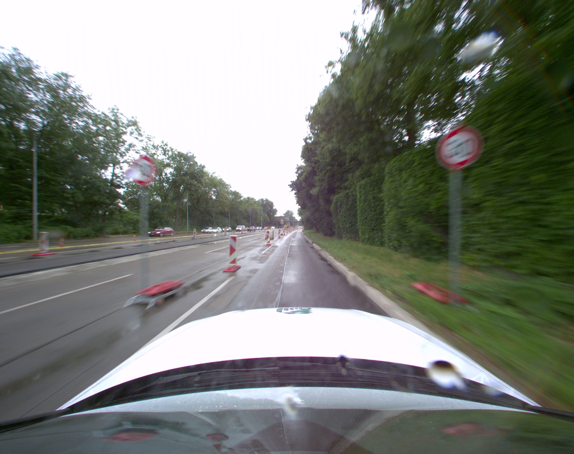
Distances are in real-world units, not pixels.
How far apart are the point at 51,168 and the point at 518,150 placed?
109 ft

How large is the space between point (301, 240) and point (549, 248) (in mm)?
20067

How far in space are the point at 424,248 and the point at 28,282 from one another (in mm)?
12372

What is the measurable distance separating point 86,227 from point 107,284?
27.2 m

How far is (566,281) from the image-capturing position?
13.6 feet

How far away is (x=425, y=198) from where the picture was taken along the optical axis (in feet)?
27.4

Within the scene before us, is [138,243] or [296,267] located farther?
[138,243]

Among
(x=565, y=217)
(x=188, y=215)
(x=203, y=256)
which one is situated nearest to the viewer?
(x=565, y=217)

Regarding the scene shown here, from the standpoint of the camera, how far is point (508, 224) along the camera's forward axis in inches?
186

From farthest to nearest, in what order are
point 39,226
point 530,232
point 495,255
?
1. point 39,226
2. point 495,255
3. point 530,232

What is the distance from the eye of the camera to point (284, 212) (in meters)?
42.7

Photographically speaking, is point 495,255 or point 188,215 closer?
point 495,255

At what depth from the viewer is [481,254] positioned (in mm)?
5496

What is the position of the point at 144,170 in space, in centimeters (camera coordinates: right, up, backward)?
(-293, 109, -429)

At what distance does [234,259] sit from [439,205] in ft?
26.3

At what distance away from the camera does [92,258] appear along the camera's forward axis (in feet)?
34.0

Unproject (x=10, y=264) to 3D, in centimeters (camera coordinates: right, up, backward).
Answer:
(-1119, -151, -856)

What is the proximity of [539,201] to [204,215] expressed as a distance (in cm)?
5968

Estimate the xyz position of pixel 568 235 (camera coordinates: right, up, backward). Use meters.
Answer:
(5.15, -0.19, -3.98)

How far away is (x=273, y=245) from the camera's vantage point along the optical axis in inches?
679

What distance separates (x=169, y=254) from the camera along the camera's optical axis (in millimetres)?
12066

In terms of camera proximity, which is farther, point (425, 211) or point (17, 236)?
point (17, 236)

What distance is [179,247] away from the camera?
1622cm
